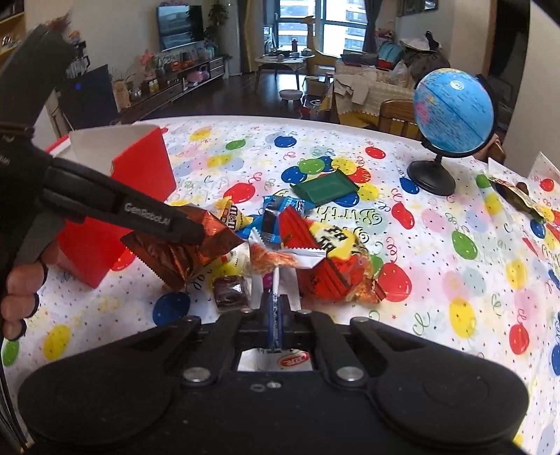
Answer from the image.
- For this image, determine the depth of the spot at pixel column 427, row 336.
a. 924 millimeters b. 443 millimeters c. 213 millimeters d. 1926 millimeters
- c. 213 millimeters
- For this image, determine the depth of the spot at pixel column 98, row 188.
a. 92 millimeters b. 24 millimeters c. 47 millimeters d. 179 millimeters
- a. 92 millimeters
- For this image, determine the depth of the spot at pixel column 109, row 226.
a. 268 millimeters b. 564 millimeters
- a. 268 millimeters
- For this image, determine the depth of the spot at pixel column 242, row 265.
a. 281 millimeters b. 462 millimeters
- a. 281 millimeters
- For this image, determine the depth of the spot at pixel column 250, row 193.
a. 177 millimeters b. 370 millimeters c. 256 millimeters
- b. 370 millimeters
- For this image, determine the depth of the spot at pixel column 217, row 300.
a. 235 millimeters b. 60 millimeters c. 30 millimeters d. 119 millimeters
- a. 235 millimeters
- What is the distance between the camera and the spot at pixel column 252, row 340?
a. 142 millimeters b. 217 millimeters c. 92 millimeters
- c. 92 millimeters
- Straight-line distance, the spot at pixel column 109, row 226 to the spot at pixel column 252, row 340?
a. 264 millimeters b. 127 millimeters
- a. 264 millimeters
